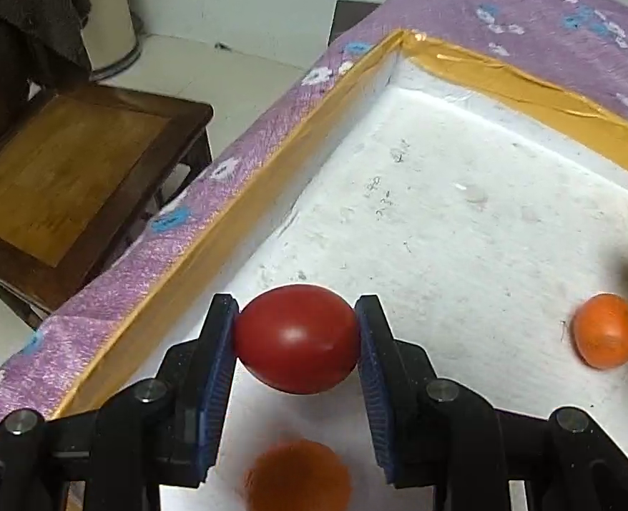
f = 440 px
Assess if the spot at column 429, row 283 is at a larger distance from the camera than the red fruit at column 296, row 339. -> yes
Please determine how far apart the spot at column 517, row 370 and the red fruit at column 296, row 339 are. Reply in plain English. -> The spot at column 517, row 370 and the red fruit at column 296, row 339 are 11.9 cm apart.
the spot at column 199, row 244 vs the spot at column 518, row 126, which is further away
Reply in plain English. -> Out of the spot at column 199, row 244 and the spot at column 518, row 126, the one further from the camera is the spot at column 518, row 126.
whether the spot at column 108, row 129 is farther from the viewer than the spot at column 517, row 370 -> yes
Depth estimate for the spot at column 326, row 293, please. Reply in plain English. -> The distance between the lens and the spot at column 326, row 293 is 11.2 cm.
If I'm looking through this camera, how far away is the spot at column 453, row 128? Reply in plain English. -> The camera is separated from the spot at column 453, row 128 by 25.3 cm.
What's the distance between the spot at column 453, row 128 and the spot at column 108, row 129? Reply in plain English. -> From the spot at column 453, row 128 to the spot at column 108, row 129 it is 60.2 cm.
